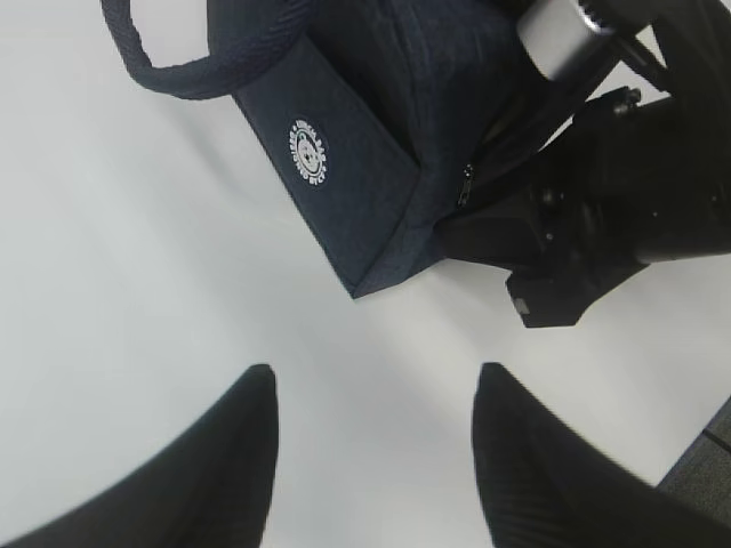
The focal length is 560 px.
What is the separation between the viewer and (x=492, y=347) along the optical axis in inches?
12.87

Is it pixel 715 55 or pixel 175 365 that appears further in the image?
pixel 175 365

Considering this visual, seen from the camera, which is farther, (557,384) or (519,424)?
(557,384)

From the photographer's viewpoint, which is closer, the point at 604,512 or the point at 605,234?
the point at 604,512

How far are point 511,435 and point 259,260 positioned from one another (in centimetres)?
25.7

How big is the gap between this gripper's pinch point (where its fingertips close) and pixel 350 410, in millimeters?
192

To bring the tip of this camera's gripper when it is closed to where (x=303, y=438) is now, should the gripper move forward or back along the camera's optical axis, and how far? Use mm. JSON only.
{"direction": "forward", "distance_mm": 177}

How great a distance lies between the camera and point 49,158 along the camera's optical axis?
0.346 meters

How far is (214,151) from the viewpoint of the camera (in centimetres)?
35.9

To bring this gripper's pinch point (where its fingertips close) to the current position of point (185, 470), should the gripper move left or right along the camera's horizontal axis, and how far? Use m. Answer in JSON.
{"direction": "left", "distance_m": 0.028}

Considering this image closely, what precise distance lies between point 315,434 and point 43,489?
0.439 feet

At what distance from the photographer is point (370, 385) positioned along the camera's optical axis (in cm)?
31.1

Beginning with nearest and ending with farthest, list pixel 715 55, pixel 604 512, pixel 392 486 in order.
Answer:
pixel 604 512 < pixel 715 55 < pixel 392 486

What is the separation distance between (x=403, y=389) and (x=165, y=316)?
140 millimetres

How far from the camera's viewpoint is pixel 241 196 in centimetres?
34.9

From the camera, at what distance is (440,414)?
30.9cm

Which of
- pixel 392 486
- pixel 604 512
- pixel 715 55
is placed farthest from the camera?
pixel 392 486

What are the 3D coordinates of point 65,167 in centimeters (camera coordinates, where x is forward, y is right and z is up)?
(34.5, -18.6, 5.5)

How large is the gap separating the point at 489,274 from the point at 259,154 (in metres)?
0.165

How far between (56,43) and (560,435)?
1.357ft

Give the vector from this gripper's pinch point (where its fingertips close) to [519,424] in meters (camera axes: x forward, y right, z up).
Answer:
(-0.028, 0.022, 0.005)

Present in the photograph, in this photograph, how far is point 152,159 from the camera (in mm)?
353

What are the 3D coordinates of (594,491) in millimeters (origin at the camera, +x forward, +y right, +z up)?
(74, 29, -31)

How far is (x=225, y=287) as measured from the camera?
32.5 cm

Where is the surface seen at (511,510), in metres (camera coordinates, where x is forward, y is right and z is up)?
(0.096, 0.024, -0.043)

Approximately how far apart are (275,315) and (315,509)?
0.105 meters

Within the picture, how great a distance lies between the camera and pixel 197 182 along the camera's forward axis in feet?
1.147
